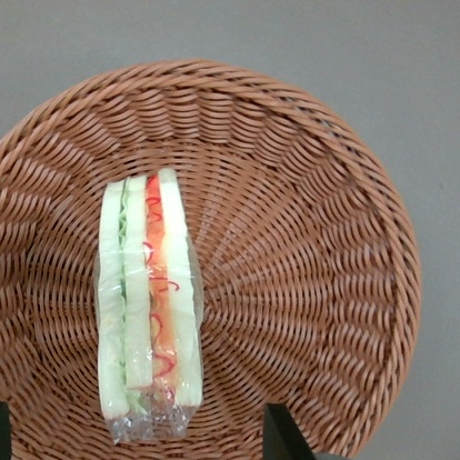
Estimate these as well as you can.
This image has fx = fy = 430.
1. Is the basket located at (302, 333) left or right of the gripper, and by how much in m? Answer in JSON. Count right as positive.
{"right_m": 0.105}
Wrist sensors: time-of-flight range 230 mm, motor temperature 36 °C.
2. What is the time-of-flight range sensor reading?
230 mm
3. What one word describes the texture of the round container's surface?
Woven
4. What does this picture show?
A sandwich in clear plastic wrap lies in a round brown wicker basket on a grey surface, with dark gripper tips at the bottom edge.
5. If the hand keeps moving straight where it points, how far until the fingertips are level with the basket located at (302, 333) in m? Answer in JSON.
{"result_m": 0.139}
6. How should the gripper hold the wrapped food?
Gently, without squashing it
